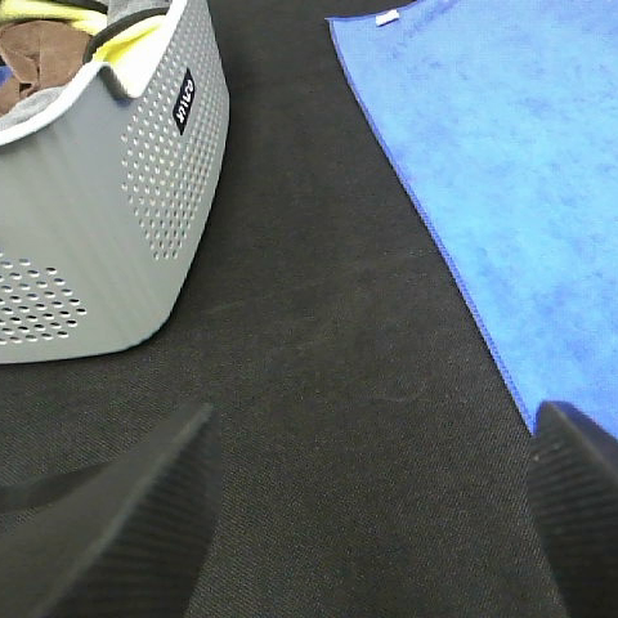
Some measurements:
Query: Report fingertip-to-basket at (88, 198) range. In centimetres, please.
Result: 28.6
